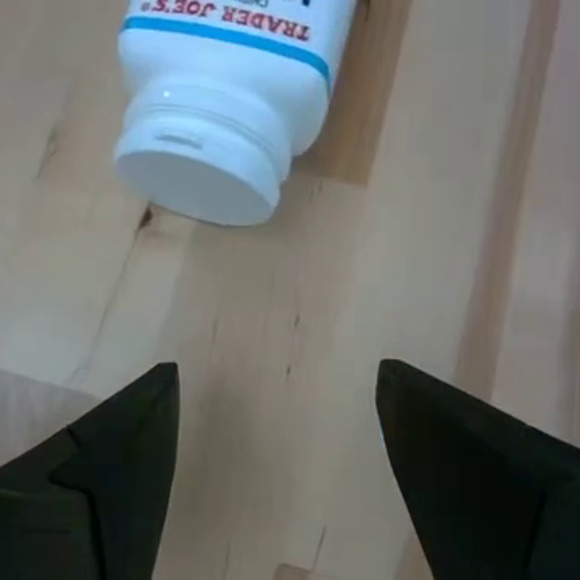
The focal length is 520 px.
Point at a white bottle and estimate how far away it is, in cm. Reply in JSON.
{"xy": [231, 62], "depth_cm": 10.8}
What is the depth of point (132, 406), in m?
0.082
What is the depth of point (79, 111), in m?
0.148
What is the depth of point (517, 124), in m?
0.149
